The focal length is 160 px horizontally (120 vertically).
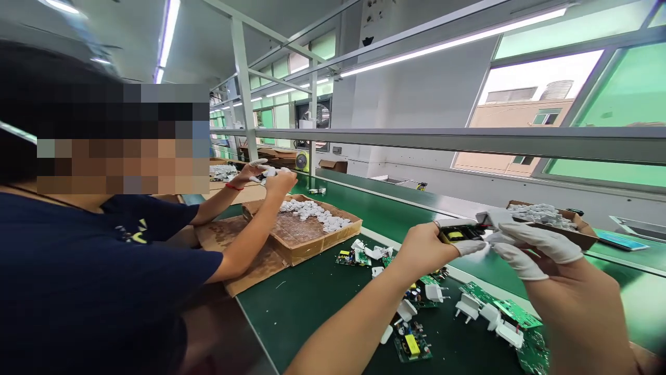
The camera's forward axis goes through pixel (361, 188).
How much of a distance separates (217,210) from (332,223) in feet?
1.277

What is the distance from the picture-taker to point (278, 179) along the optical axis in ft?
1.451

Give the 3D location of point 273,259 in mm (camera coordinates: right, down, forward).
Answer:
(-228, 245, 421)

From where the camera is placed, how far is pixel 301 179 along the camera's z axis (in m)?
1.838

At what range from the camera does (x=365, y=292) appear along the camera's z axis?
0.619 ft

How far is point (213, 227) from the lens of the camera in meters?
0.562

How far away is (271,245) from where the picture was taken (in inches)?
18.59

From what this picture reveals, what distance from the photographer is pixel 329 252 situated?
0.457 m

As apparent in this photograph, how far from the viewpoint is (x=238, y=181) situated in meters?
0.525

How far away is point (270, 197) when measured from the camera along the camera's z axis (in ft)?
1.363

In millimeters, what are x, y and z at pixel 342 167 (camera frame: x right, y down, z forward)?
(-337, -472, 2905)

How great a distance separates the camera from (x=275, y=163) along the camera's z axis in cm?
193.3

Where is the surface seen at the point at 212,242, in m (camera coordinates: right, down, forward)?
(-0.440, 0.213, 0.478)
